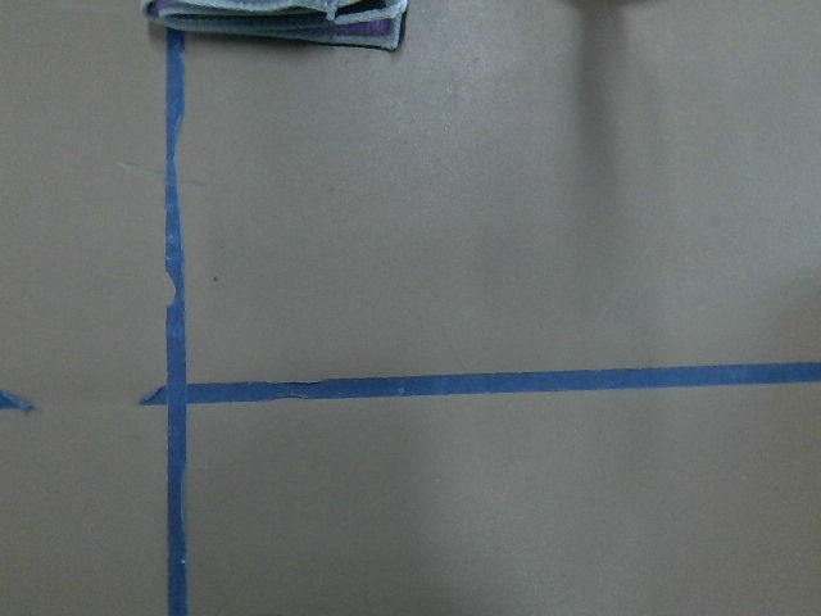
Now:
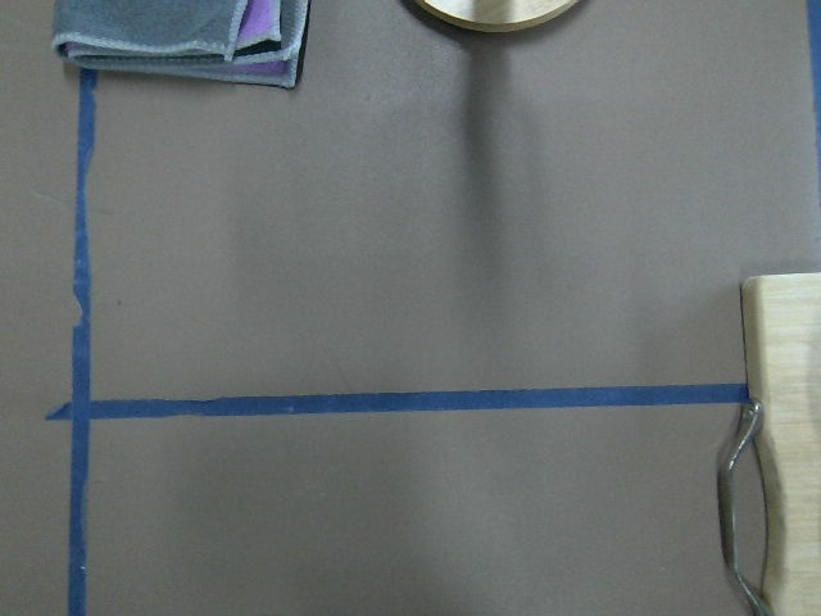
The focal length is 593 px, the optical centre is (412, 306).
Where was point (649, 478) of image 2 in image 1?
[782, 459]
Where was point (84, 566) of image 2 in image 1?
[184, 560]
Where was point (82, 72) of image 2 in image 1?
[169, 33]
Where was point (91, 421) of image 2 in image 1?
[188, 406]
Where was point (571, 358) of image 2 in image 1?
[698, 334]
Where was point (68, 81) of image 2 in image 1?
[154, 43]
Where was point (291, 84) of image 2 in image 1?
[394, 45]
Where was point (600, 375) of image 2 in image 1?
[729, 351]
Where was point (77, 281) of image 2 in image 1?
[169, 258]
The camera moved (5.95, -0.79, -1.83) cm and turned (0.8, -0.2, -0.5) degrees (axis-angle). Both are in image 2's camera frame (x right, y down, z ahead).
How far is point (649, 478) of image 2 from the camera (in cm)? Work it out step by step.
Match in image 1: (782, 459)
Lens distortion: small
Corrected for the turn = (782, 459) rotated by (-0.8, 0.2, 0.5) degrees = (785, 471)
Parallax in x = 785 − 649 = 136 px
Pixels from centre = 785 − 412 = 373 px
Depth = (focal length × move right − pixels from centre × move ahead) / parallax = (593 × 5.95 − 373 × (-1.83)) / 136 = (3528.35 − (-682.59)) / 136 = 4210.94 / 136 = 31.0 cm
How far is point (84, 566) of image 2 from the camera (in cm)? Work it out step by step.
Match in image 1: (184, 560)
Lens distortion: small
Corrected for the turn = (184, 560) rotated by (-0.8, 0.2, 0.5) degrees = (183, 568)
Parallax in x = 183 − 84 = 99 px
Pixels from centre = 183 − 412 = -229 px
Depth = (focal length × move right − pixels from centre × move ahead) / parallax = (593 × 5.95 − (-229) × (-1.83)) / 99 = (3528.35 − 419.07) / 99 = 3109.28 / 99 = 31.4 cm
